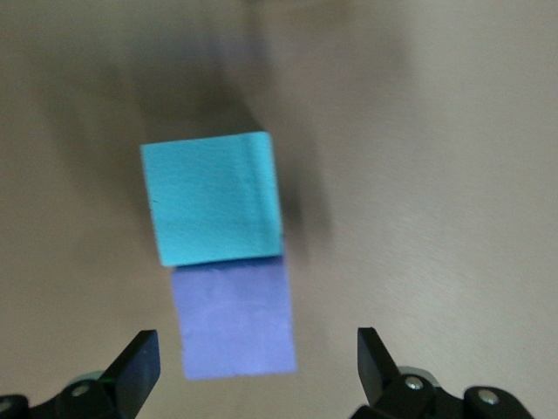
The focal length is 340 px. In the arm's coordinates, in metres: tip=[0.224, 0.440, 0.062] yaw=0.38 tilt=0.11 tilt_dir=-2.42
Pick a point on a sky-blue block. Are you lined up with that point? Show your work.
Sky-blue block: at (214, 198)
Going straight down, the gripper lands at: (261, 324)
Offset right in the picture ≈ -0.021 m
Offset up in the picture ≈ 0.066 m
Picture right, in the arm's axes = (cos(yaw), sin(yaw)) = (cos(0.38), sin(0.38)) = (0.929, 0.371)
Picture up, in the arm's axes = (-sin(yaw), cos(yaw)) = (-0.371, 0.929)
Move = offset right × picture right + offset up × picture up = -0.021 × (0.929, 0.371) + 0.066 × (-0.371, 0.929) = (-0.044, 0.054) m
New position = tip + move = (0.224, 0.440) + (-0.044, 0.054) = (0.180, 0.494) m
Length of the move = √((-0.044)² + 0.054²) = 0.070 m
Lined up (within 0.02 m)? 0.070 ≥ 0.02, so no
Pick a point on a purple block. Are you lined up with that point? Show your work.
Purple block: at (233, 318)
Going straight down, the gripper lands at: (261, 324)
Offset right in the picture ≈ -0.015 m
Offset up in the picture ≈ 0.004 m
Picture right, in the arm's axes = (cos(yaw), sin(yaw)) = (cos(0.38), sin(0.38)) = (0.929, 0.371)
Picture up, in the arm's axes = (-sin(yaw), cos(yaw)) = (-0.371, 0.929)
Move = offset right × picture right + offset up × picture up = -0.015 × (0.929, 0.371) + 0.004 × (-0.371, 0.929) = (-0.015, -0.002) m
New position = tip + move = (0.224, 0.440) + (-0.015, -0.002) = (0.209, 0.438) m
Length of the move = √((-0.015)² + (-0.002)²) = 0.015 m
Lined up (within 0.02 m)? 0.015 < 0.02, so yes
